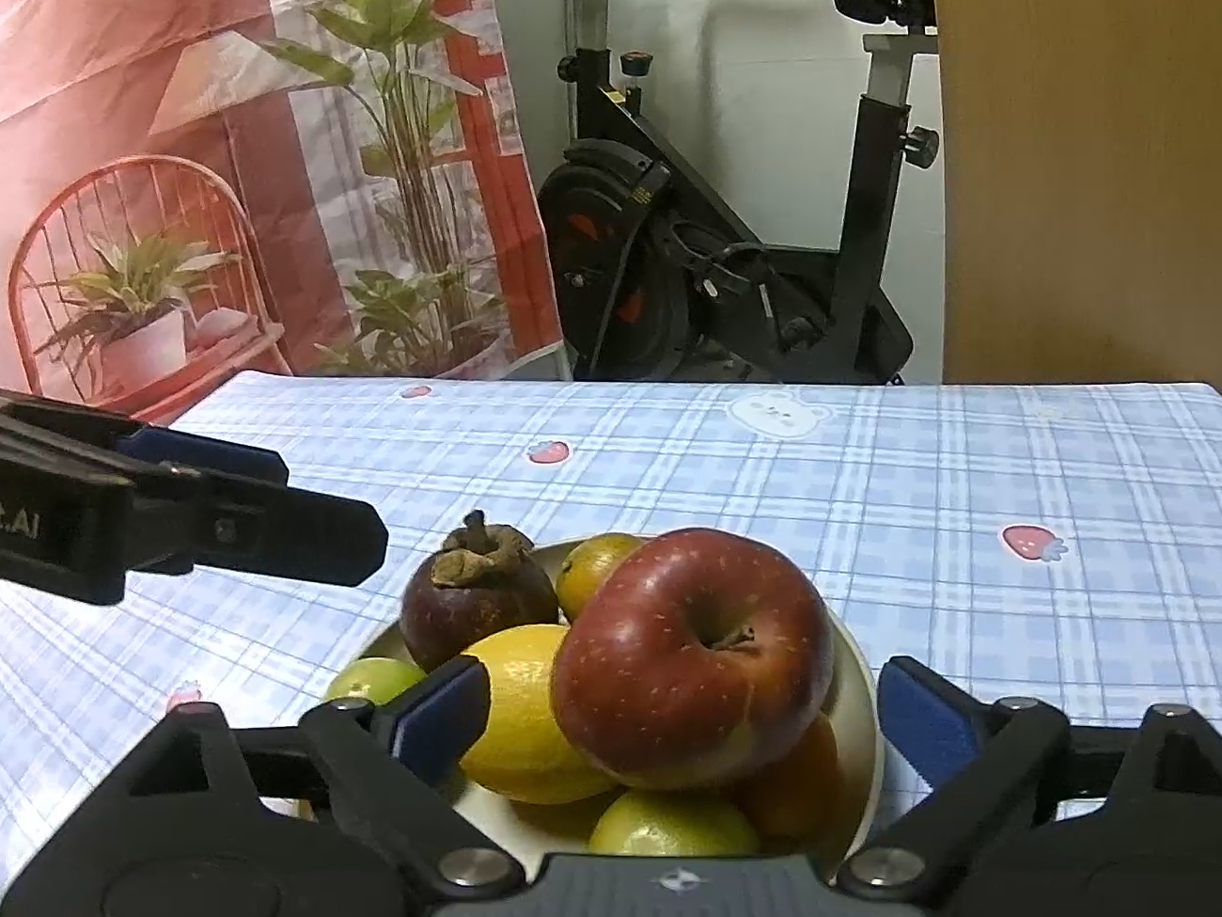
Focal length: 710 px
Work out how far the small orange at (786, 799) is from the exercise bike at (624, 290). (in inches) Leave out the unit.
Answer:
49.2
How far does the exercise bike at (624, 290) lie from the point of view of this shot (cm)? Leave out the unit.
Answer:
131.0
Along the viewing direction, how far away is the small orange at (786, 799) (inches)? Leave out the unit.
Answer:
6.1
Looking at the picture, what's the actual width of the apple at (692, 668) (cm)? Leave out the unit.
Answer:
5.1
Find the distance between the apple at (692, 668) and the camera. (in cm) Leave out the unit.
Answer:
12.7
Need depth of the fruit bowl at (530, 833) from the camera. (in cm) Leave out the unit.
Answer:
20.0
